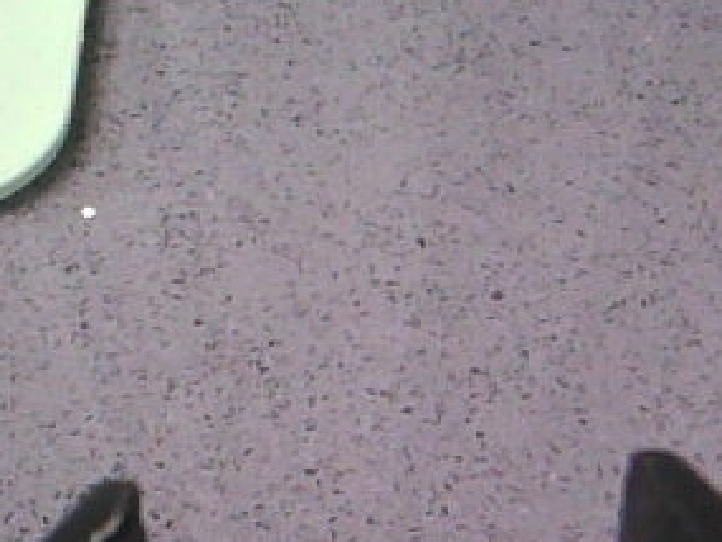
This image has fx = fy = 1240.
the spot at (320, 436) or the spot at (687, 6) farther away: the spot at (687, 6)
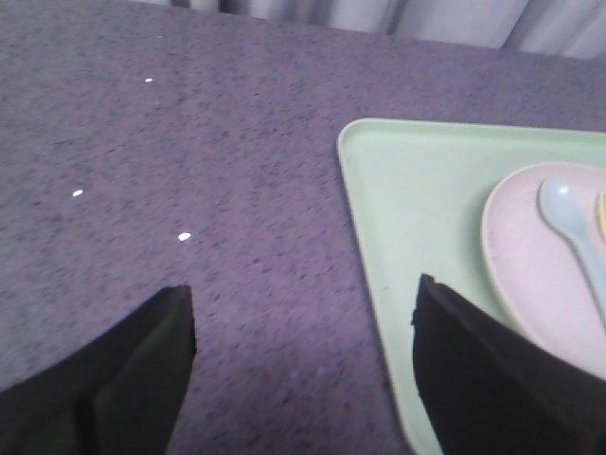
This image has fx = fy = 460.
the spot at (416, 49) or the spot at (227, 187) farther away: the spot at (416, 49)
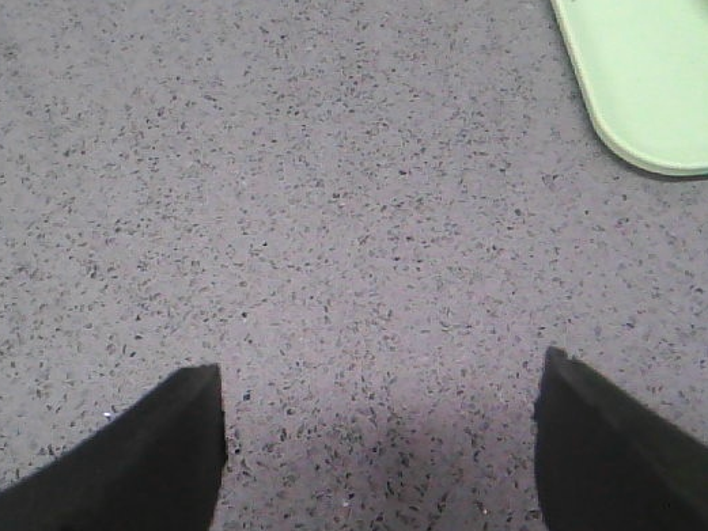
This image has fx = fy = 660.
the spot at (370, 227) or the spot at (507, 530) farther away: the spot at (370, 227)
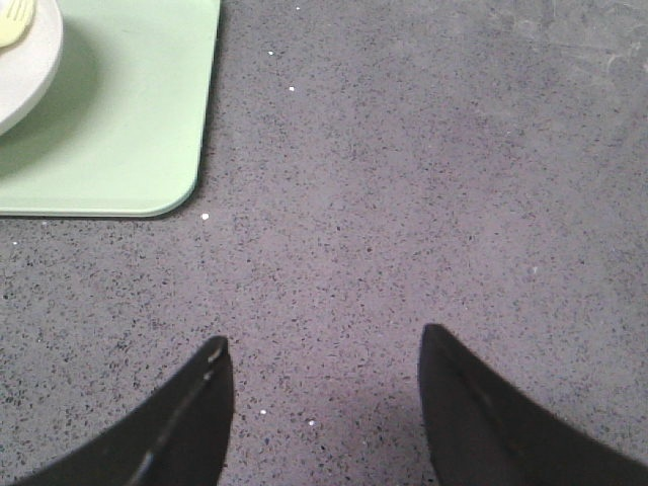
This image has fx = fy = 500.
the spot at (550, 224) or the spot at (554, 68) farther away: the spot at (554, 68)
